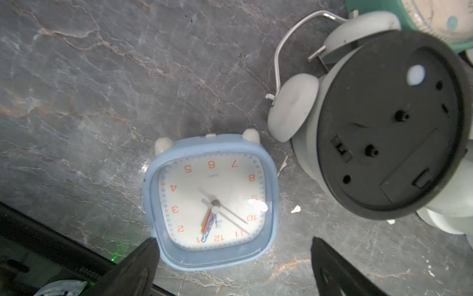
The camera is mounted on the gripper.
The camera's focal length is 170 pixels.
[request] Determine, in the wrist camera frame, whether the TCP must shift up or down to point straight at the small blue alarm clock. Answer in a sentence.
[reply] Go up.
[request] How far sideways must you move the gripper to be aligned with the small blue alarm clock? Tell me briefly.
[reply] For the small blue alarm clock: 1.7 cm left.
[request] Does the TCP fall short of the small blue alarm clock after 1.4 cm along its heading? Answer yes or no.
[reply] Yes.
